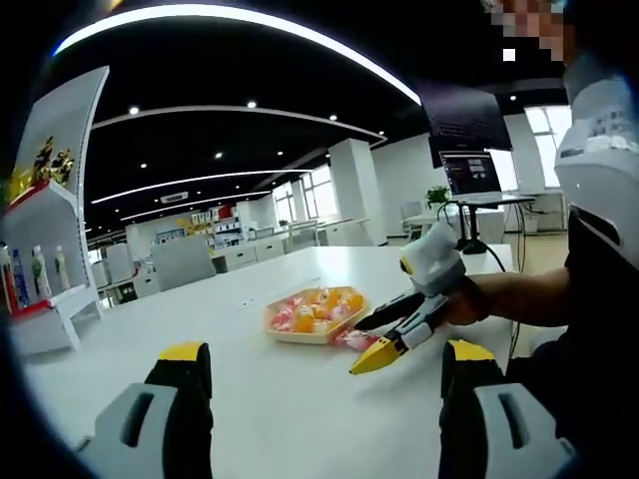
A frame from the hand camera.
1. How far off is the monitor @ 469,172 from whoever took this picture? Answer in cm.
It's 81.4 cm away.
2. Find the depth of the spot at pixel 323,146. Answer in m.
Roughly 4.900 m.
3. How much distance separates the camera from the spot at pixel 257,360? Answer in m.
It's 0.290 m away.
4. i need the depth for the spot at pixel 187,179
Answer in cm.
I'd say 416.9 cm.
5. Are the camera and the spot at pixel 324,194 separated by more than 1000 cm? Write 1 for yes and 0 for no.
0
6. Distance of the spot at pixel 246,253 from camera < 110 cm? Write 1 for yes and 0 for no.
0
